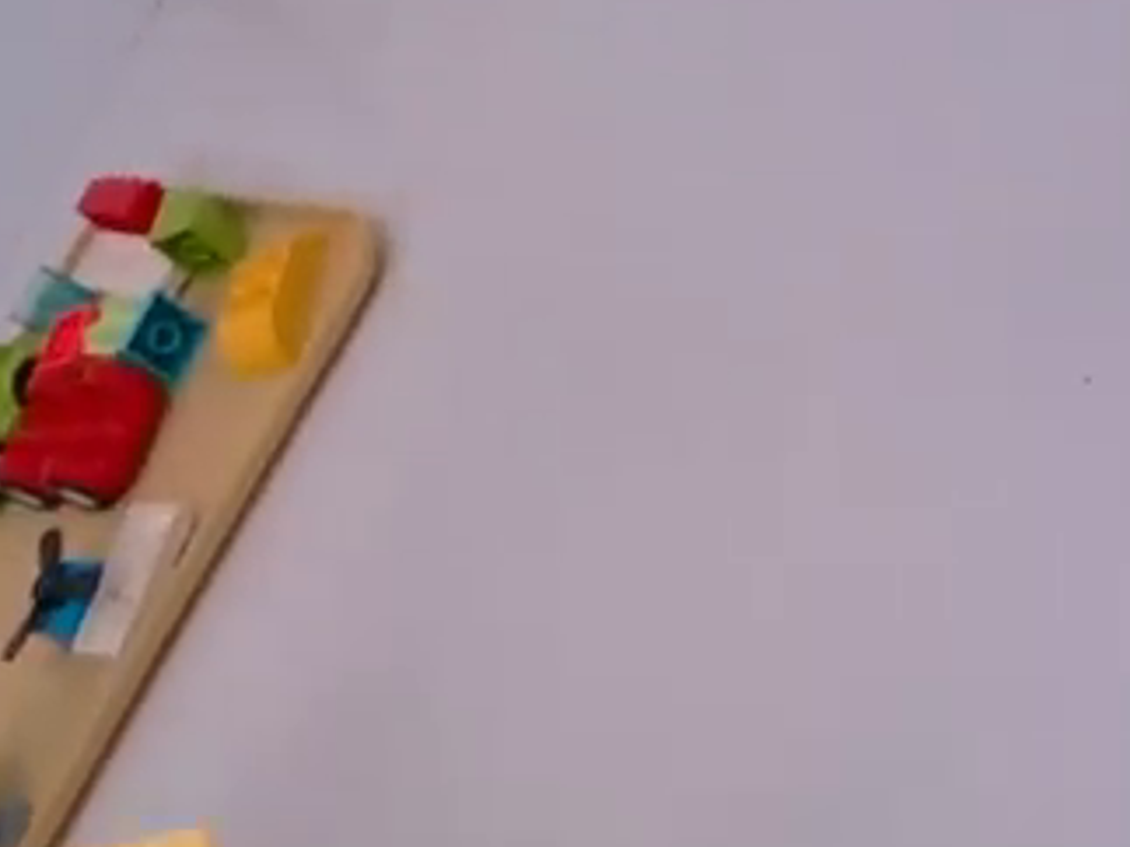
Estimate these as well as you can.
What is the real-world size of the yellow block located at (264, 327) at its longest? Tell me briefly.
Estimated 0.056 metres.

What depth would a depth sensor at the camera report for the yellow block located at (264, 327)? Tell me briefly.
Maybe 0.543 metres.

